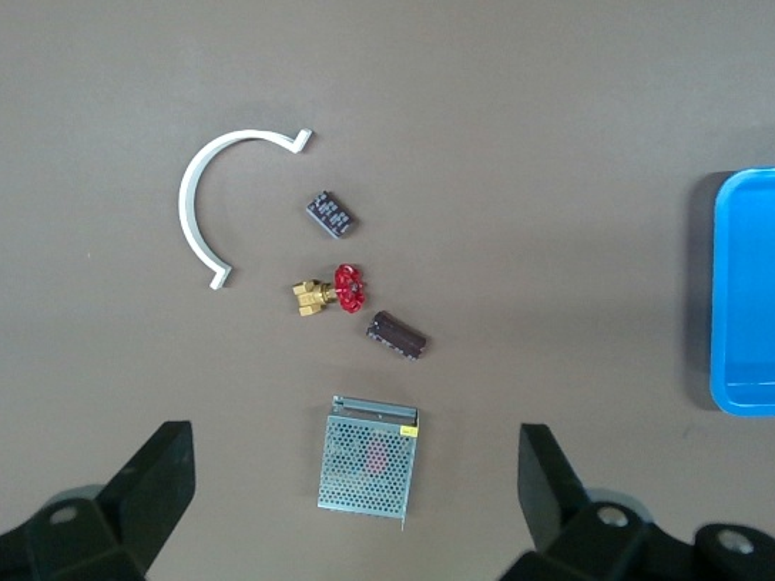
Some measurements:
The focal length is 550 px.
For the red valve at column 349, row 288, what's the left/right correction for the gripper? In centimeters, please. Left 3.3cm.
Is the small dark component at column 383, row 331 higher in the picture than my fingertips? Yes.
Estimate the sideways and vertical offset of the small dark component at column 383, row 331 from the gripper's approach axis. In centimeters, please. Right 0.2cm, then down 6.8cm.
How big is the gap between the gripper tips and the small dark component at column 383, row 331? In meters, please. 0.434m.
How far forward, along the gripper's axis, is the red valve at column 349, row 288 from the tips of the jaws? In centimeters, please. 40.8cm.
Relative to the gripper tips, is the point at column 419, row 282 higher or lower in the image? Higher.
